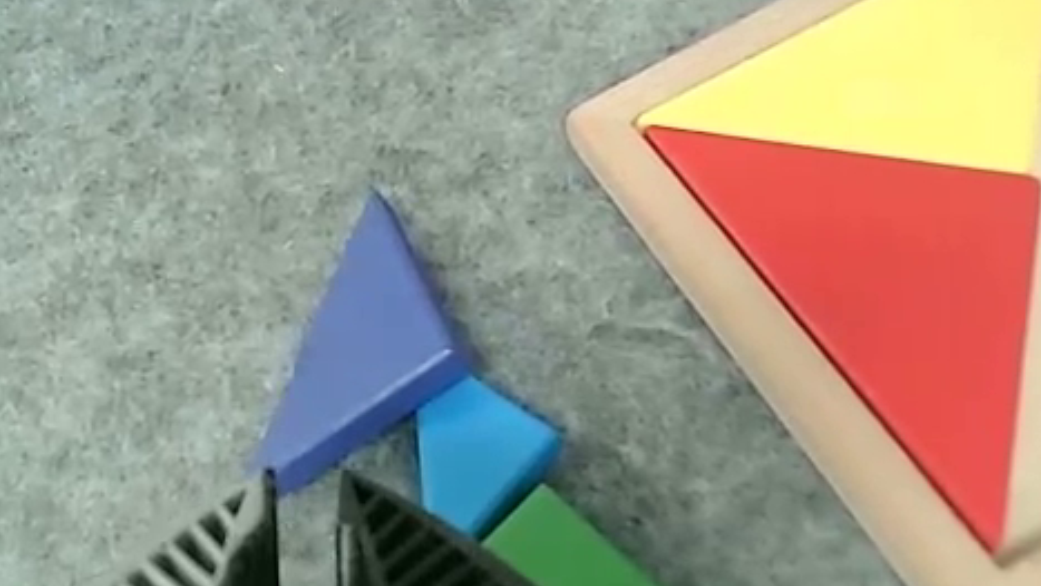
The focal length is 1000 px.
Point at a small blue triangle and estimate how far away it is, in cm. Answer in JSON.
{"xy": [380, 350], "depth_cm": 18.5}
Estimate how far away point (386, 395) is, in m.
0.180
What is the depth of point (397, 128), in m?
0.227
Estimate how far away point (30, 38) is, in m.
0.272
